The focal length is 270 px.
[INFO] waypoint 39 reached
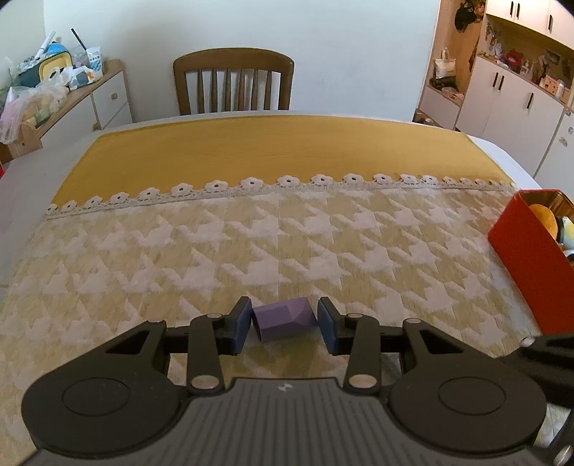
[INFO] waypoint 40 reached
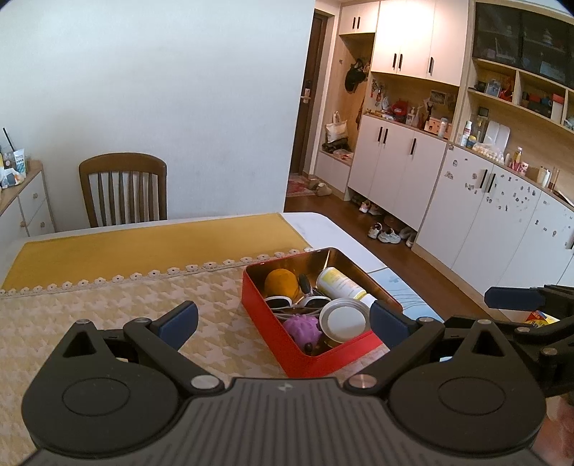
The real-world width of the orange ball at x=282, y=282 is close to 0.05 m.
